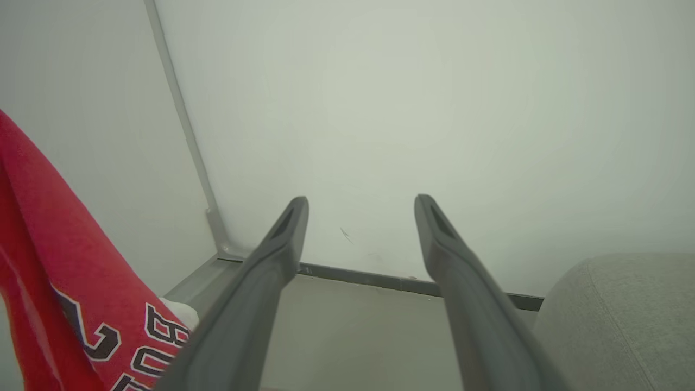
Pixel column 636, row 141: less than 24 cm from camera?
No
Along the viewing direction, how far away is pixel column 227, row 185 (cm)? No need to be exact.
About 92 cm
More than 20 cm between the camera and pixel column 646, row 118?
Yes
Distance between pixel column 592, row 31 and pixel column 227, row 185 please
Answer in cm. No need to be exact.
About 98 cm
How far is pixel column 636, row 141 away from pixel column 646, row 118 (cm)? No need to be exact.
About 4 cm
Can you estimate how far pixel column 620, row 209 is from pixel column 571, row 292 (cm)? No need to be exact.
About 33 cm
